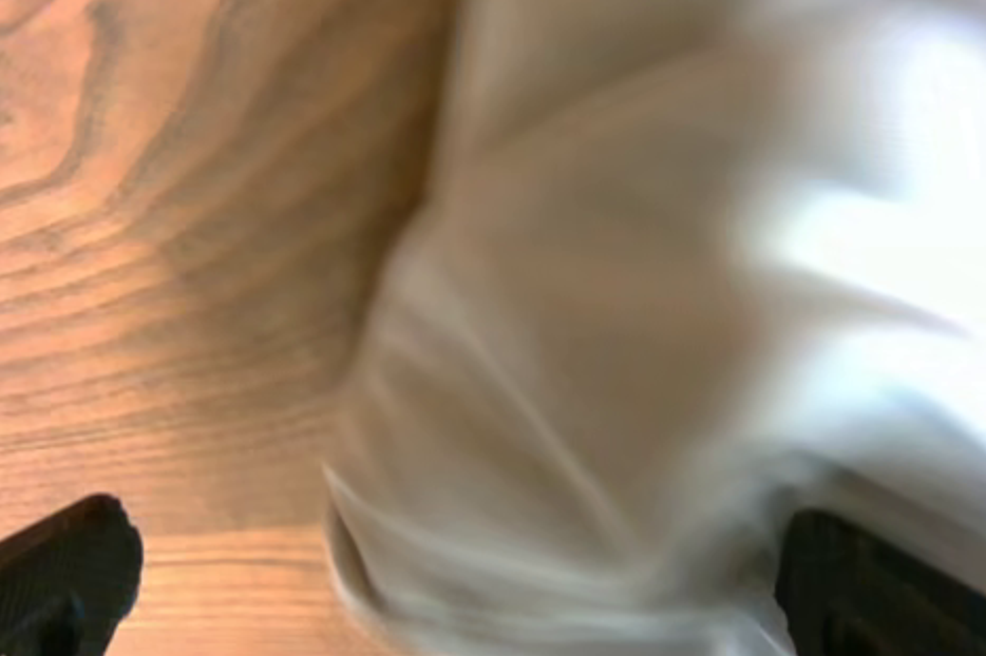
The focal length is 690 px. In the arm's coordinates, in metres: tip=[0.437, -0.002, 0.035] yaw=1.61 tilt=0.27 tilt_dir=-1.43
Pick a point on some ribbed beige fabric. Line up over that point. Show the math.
Ribbed beige fabric: pixel (571, 475)
Where the gripper would land: (501, 399)
Gap right in the picture: about 0.014 m
Gap up in the picture: about -0.012 m
Picture right, in the arm's axes = (cos(yaw), sin(yaw)) = (cos(1.61), sin(1.61)) = (-0.039, 0.999)
Picture up, in the arm's axes = (-sin(yaw), cos(yaw)) = (-0.999, -0.039)
Move = gap right * picture right + gap up * picture up = 0.014 * (-0.039, 0.999) + (-0.012) * (-0.999, -0.039) = (0.011, 0.014) m
Goal = tip + move = (0.437, -0.002) + (0.011, 0.014) = (0.448, 0.012) m
Length of the move = sqrt(0.011^2 + 0.014^2) = 0.018 m
Lined up to begin with (within 0.02 m)? 0.018 < 0.02, so yes
